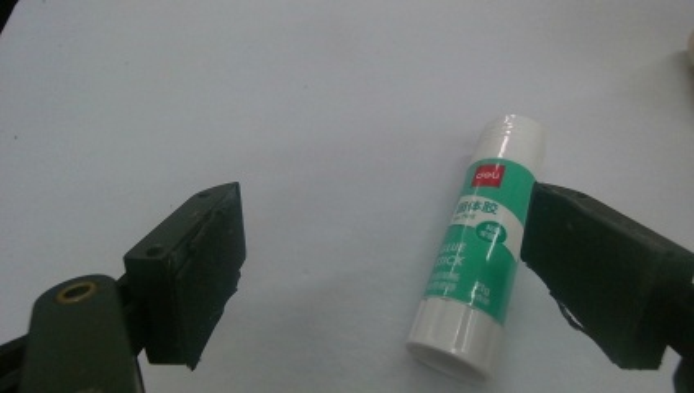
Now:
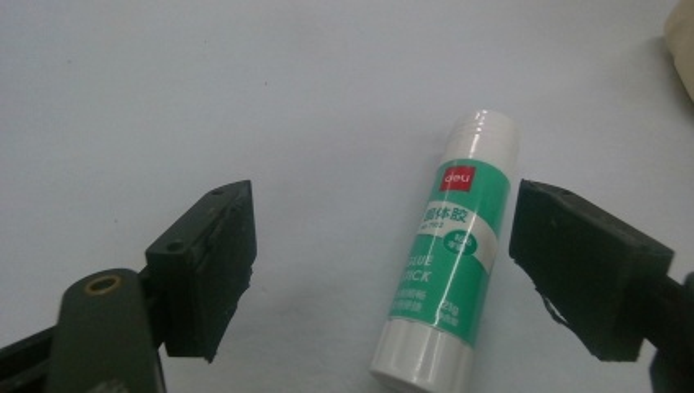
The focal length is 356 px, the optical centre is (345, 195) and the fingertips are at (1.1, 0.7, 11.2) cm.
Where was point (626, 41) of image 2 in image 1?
[649, 55]
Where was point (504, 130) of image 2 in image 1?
[532, 133]
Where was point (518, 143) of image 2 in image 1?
[544, 146]
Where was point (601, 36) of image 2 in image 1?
[624, 50]
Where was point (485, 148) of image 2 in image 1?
[514, 148]
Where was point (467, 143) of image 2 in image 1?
[497, 144]
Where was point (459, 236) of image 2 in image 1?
[490, 226]
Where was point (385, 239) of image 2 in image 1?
[417, 231]
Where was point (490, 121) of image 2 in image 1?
[518, 125]
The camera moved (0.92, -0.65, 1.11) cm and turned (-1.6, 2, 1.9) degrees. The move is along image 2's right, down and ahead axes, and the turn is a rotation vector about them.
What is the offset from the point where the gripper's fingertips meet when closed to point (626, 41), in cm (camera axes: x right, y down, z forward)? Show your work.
Same point in image 1: (649, 55)
Lens distortion: small
Without the rotation = (649, 55) rotated by (1.6, -2, -1.9) degrees = (627, 38)
Parallax in y = 38 − 41 = -3 px, too small to triangulate
Estimated depth ≈ 19.1 cm
Right of the camera ≈ 15.3 cm
Down from the camera ≈ -8.4 cm
From the fingertips = (right, down, depth) − fingertips = (15.3, -8.4, 19.1) − (1.1, 0.7, 11.2) = (14.2, -9.1, 7.9) cm
Between the fingers? no
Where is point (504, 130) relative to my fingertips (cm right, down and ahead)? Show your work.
Same point in image 1: (532, 133)
Lens distortion: small
Without the rotation = (532, 133) rotated by (1.6, -2, -1.9) degrees = (515, 118)
Parallax in y = 118 − 130 = -12 px
Pixels from centre = 118 − 195 = -77 px
Depth = (focal length × move down − pixels from centre × move ahead) ÷ parallax = (356 × (-0.65) − (-77) × 1.11) ÷ (-12) = (-231.4 − (-85.47)) ÷ (-12) = -145.93 ÷ (-12) = 12.2 cm
Right of the camera = (x − centre x) × depth ÷ focal length = (504 − 345) × 12.2 ÷ 356 = 5.4 cm
Down from the camera = (y − centre y) × depth ÷ focal length = (130 − 195) × 12.2 ÷ 356 = -2.2 cm
From the fingertips = (right, down, depth) − fingertips = (5.4, -2.2, 12.2) − (1.1, 0.7, 11.2) = (4.3, -2.9, 1.0) cm
Between the fingers? no
